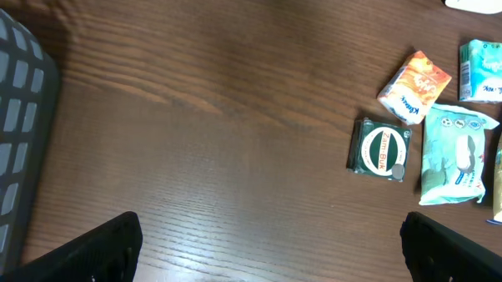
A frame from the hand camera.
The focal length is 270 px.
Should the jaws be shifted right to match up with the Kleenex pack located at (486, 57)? Yes
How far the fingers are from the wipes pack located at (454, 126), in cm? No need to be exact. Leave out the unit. 31
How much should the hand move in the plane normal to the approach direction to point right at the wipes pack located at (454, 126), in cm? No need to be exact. right 22, down 6
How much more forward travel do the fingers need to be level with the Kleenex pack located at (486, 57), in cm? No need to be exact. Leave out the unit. 27
